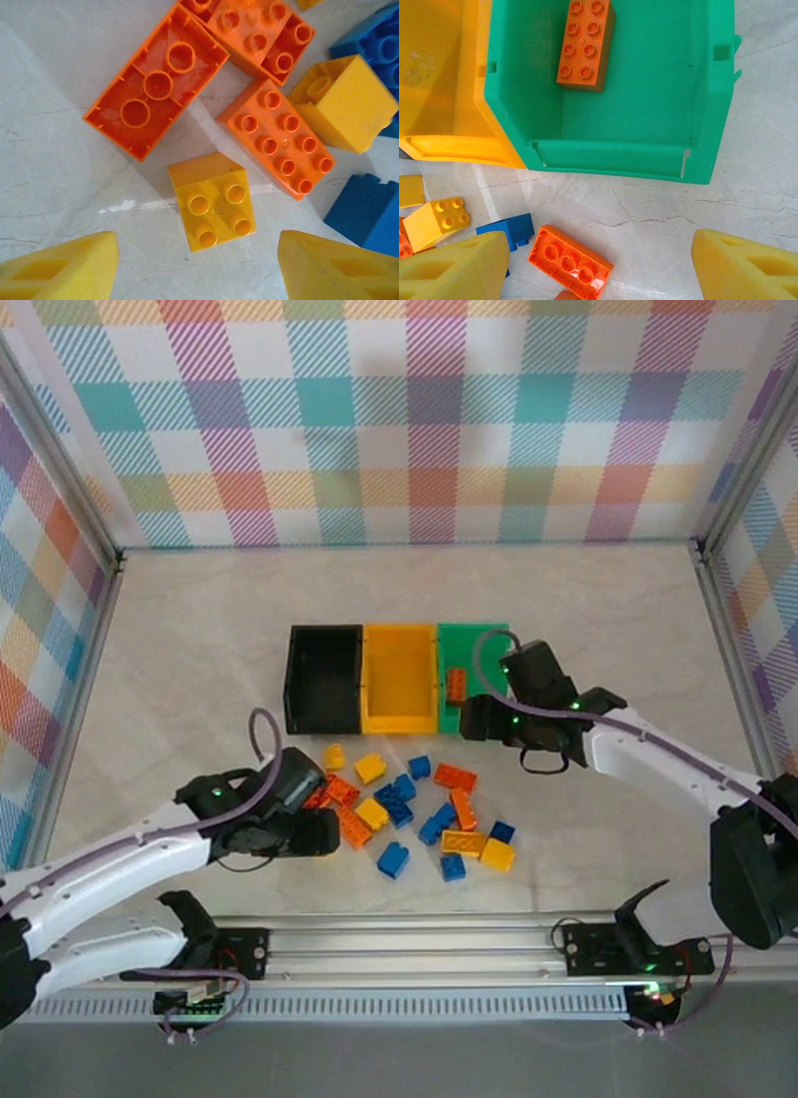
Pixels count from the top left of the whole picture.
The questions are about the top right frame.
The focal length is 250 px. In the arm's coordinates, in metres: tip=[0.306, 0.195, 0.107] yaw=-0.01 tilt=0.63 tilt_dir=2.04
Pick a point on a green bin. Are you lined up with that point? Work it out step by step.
Green bin: pixel (648, 157)
Going straight down, the gripper lands at: (639, 208)
Gap right in the picture ≈ 0.014 m
Gap up in the picture ≈ 0.035 m
Picture right, in the arm's axes = (cos(yaw), sin(yaw)) = (cos(-0.01), sin(-0.01)) = (1.000, -0.010)
Picture up, in the arm's axes = (-sin(yaw), cos(yaw)) = (0.010, 1.000)
Move = gap right · picture right + gap up · picture up = 0.014 · (1.000, -0.010) + 0.035 · (0.010, 1.000) = (0.014, 0.035) m
Goal = tip + move = (0.306, 0.195) + (0.014, 0.035) = (0.320, 0.230) m
Distance to move = √(0.014² + 0.035²) = 0.038 m
Lined up (within 0.02 m)? 0.038 ≥ 0.02, so no
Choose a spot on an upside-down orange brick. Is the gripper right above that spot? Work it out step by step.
Upside-down orange brick: pixel (570, 263)
Going straight down, the gripper lands at: (639, 208)
Gap right in the picture ≈ -0.053 m
Gap up in the picture ≈ -0.043 m
Picture right, in the arm's axes = (cos(yaw), sin(yaw)) = (cos(-0.01), sin(-0.01)) = (1.000, -0.010)
Picture up, in the arm's axes = (-sin(yaw), cos(yaw)) = (0.010, 1.000)
Move = gap right · picture right + gap up · picture up = -0.053 · (1.000, -0.010) + (-0.043) · (0.010, 1.000) = (-0.053, -0.042) m
Goal = tip + move = (0.306, 0.195) + (-0.053, -0.042) = (0.253, 0.153) m
Distance to move = √((-0.053)² + (-0.042)²) = 0.068 m
Lined up (within 0.02 m)? 0.068 ≥ 0.02, so no
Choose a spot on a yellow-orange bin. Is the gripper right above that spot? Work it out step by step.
Yellow-orange bin: pixel (436, 75)
Going straight down, the gripper lands at: (639, 208)
Gap right in the picture ≈ -0.176 m
Gap up in the picture ≈ 0.116 m
Picture right, in the arm's axes = (cos(yaw), sin(yaw)) = (cos(-0.01), sin(-0.01)) = (1.000, -0.010)
Picture up, in the arm's axes = (-sin(yaw), cos(yaw)) = (0.010, 1.000)
Move = gap right · picture right + gap up · picture up = -0.176 · (1.000, -0.010) + 0.116 · (0.010, 1.000) = (-0.175, 0.118) m
Goal = tip + move = (0.306, 0.195) + (-0.175, 0.118) = (0.131, 0.313) m
Distance to move = √((-0.175)² + 0.118²) = 0.211 m
Lined up (within 0.02 m)? 0.211 ≥ 0.02, so no
